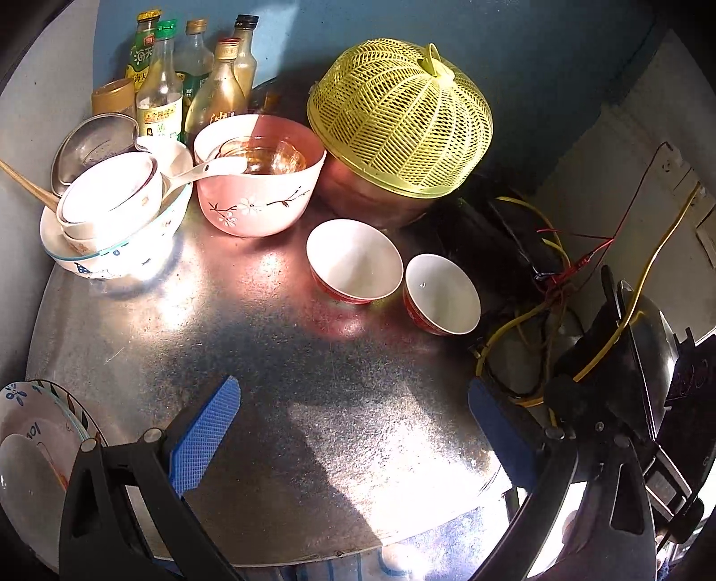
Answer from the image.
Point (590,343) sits thirty centimetres from the camera.
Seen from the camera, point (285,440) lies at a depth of twenty-two centimetres.
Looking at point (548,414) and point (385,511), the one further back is point (548,414).
